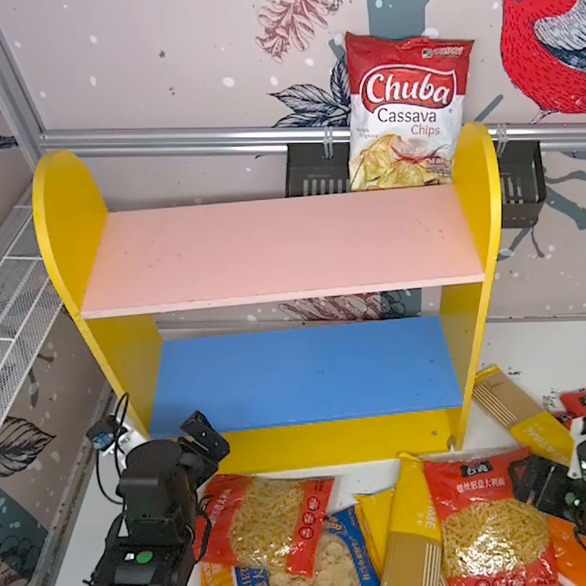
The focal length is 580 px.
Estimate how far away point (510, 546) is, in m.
0.861
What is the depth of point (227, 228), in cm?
79.2
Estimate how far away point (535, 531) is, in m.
0.879
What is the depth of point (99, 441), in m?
0.682
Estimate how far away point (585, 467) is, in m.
0.667
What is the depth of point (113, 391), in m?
0.800
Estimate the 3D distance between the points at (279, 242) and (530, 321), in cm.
68.6
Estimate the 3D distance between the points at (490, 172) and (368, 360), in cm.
40.1
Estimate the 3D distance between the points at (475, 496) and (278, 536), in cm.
30.1
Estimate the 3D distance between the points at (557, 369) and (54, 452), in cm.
93.4
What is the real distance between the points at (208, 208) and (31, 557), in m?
0.625
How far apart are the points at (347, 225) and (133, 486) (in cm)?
42.1
